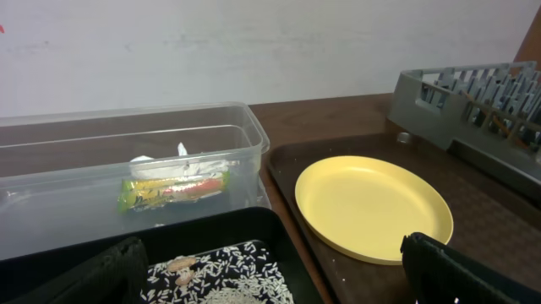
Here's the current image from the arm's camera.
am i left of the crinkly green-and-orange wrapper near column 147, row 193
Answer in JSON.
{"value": false}
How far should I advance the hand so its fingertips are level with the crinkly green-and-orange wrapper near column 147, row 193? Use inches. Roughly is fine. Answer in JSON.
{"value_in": 6}
